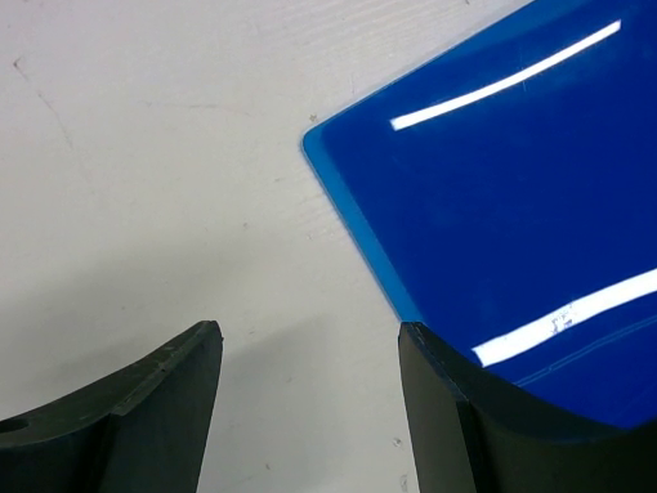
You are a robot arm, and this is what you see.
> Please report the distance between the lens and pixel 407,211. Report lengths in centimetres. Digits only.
22.5
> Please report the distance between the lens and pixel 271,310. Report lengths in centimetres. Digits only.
22.0
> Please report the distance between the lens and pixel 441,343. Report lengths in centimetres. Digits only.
12.1
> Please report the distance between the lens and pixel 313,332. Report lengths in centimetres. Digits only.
22.3
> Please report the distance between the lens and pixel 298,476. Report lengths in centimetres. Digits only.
22.4
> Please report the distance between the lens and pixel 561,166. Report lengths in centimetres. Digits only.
23.1
